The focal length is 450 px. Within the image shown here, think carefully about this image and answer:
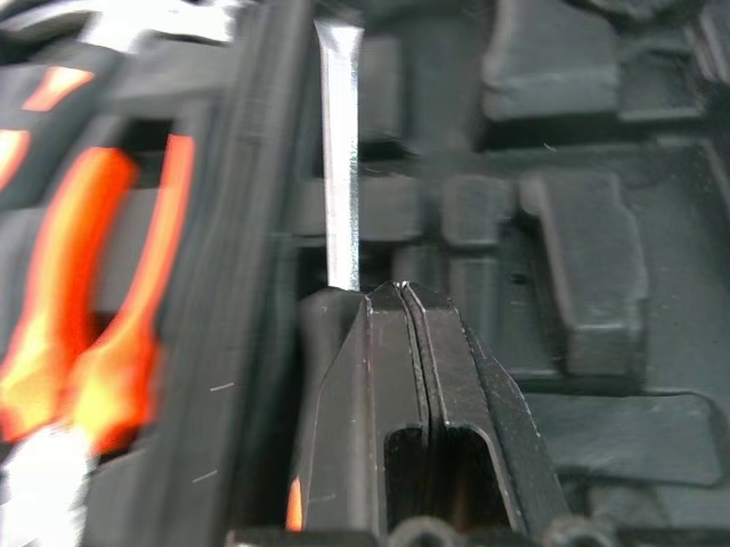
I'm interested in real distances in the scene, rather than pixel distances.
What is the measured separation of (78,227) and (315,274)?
0.241 ft

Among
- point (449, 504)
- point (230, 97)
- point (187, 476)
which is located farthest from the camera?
point (230, 97)

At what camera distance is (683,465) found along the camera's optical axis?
91 mm

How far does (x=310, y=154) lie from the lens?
0.128 m

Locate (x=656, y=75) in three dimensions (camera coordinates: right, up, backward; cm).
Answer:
(8.1, 5.5, -12.2)

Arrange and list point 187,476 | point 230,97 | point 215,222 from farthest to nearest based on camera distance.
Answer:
point 230,97, point 215,222, point 187,476

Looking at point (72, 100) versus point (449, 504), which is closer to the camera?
point (449, 504)

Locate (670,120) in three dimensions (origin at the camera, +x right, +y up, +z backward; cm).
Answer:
(8.2, 4.2, -11.9)

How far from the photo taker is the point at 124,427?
0.333 ft

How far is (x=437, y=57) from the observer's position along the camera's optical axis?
146 millimetres

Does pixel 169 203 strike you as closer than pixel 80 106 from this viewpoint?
Yes

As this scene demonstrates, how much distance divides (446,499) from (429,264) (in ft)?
0.183

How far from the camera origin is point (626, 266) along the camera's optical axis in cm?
9.5

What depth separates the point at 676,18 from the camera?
12.5 cm

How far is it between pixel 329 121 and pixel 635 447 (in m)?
0.113

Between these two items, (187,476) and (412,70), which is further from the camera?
(412,70)

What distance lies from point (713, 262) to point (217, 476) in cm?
12.2

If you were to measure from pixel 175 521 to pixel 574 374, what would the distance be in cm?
8.6

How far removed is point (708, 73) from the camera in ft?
0.376

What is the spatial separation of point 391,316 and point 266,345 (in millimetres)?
38

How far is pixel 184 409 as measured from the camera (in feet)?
0.314

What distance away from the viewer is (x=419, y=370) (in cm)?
6.5

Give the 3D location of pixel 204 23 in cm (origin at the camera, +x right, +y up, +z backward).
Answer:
(-5.9, 9.4, -16.5)
